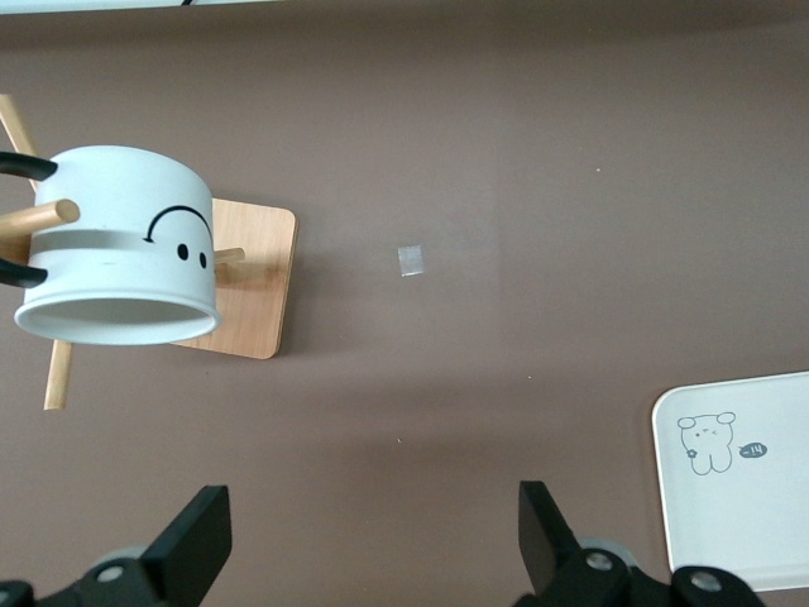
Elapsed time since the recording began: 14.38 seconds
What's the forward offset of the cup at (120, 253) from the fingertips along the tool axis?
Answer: Approximately 2.9 in.
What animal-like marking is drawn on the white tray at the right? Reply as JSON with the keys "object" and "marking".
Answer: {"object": "white tray", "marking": "line drawing of a bear-like animal"}
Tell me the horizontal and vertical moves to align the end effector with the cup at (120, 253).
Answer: That's 5.0 in left and 3.2 in up.
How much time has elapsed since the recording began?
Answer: 14.38 seconds have elapsed since the recording began.
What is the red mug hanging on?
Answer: The mug is white, not red, and it is hanging on a wooden rack with pegs.
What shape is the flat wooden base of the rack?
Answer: The visible part of the wooden base looks like a flat rectangle with rounded corners.
